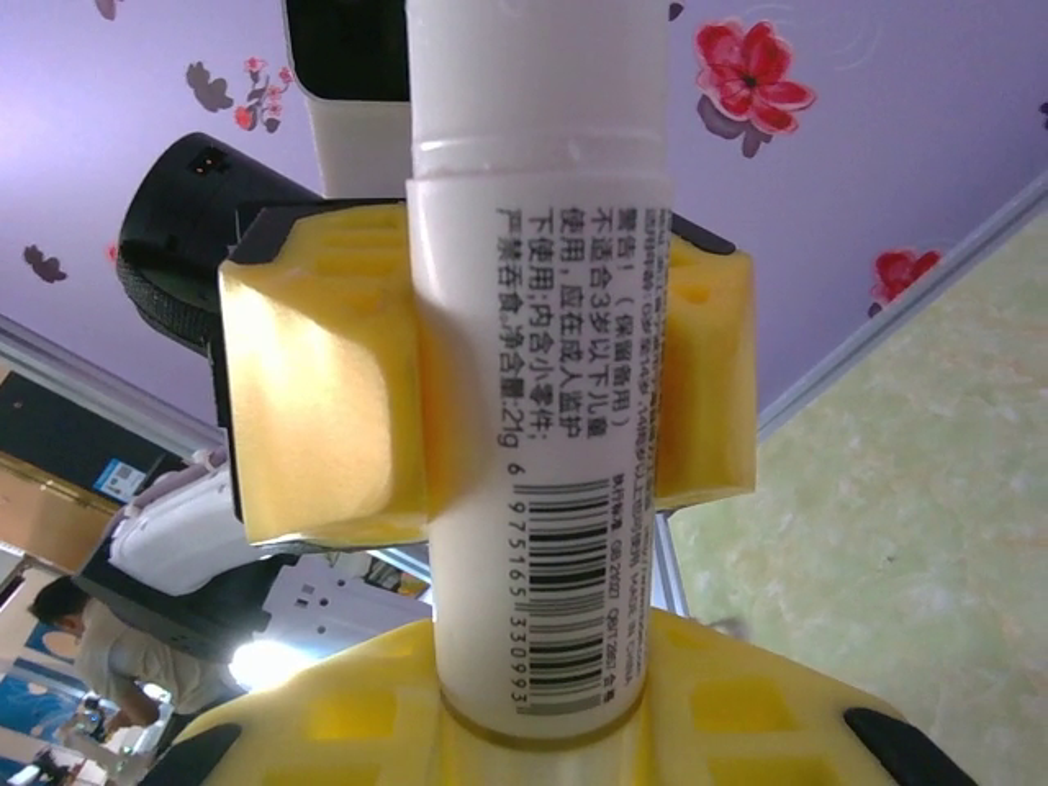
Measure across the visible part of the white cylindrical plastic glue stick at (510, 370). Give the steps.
Physical span ≈ 2.1 cm
Endpoints: (424, 370), (659, 370)
Span in the image = 659 - 424 = 235 px
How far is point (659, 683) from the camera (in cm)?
6.9
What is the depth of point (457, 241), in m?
0.052
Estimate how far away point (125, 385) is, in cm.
71.7
